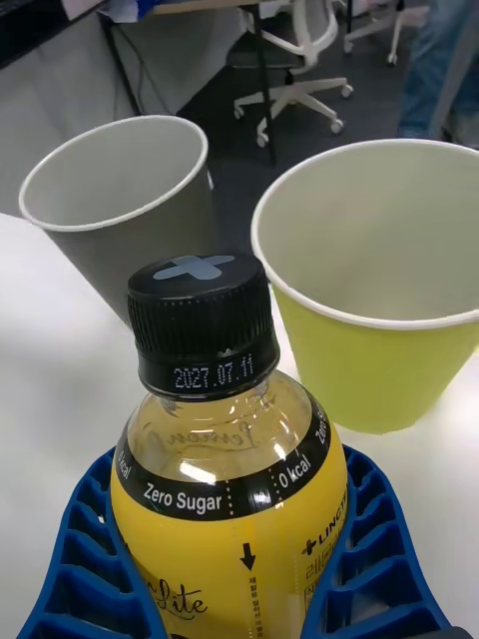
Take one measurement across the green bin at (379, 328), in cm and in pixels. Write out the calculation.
Actual size ≈ 28.4 cm
Opposite edges: (364, 142), (364, 432)
Apparent size = 432 - 142 = 290 px
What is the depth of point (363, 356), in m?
0.27
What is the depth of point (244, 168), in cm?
208.1
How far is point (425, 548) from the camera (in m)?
0.35
